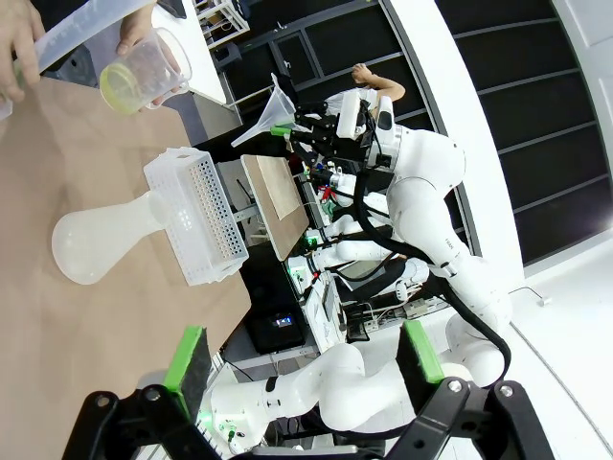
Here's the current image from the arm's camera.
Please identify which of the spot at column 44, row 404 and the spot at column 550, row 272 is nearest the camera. the spot at column 44, row 404
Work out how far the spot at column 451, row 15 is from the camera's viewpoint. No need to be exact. 3.6 metres
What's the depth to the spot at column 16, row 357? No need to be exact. 0.3 metres
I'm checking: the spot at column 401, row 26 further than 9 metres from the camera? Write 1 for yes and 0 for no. 0
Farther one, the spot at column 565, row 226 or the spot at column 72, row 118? the spot at column 565, row 226
